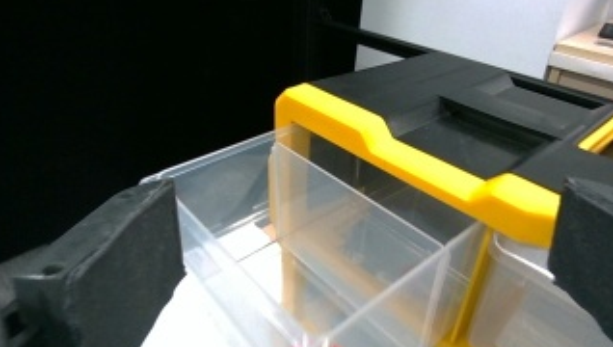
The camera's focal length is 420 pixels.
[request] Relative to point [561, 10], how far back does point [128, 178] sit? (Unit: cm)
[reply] 42.3
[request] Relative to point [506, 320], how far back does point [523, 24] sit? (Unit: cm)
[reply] 103.3
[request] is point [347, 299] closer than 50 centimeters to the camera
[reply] Yes
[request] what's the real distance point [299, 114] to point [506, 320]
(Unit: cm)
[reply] 14.5
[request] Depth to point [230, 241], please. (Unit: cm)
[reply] 24.8
